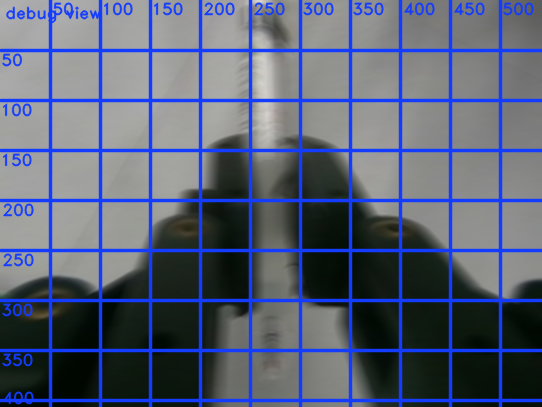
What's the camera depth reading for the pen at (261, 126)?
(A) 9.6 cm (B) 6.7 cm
A

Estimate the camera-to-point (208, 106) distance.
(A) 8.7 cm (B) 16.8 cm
B

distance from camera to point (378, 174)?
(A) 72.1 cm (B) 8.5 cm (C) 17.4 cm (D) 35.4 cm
C

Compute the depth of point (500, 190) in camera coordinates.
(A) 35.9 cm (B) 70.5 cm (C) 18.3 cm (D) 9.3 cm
C

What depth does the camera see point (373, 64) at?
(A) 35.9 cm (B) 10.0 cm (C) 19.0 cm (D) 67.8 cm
C

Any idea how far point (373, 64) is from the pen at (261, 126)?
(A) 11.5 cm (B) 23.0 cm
A

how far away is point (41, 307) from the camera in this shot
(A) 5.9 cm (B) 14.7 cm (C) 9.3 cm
A

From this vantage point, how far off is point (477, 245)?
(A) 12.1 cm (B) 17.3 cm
B

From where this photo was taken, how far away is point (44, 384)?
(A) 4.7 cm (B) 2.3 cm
A

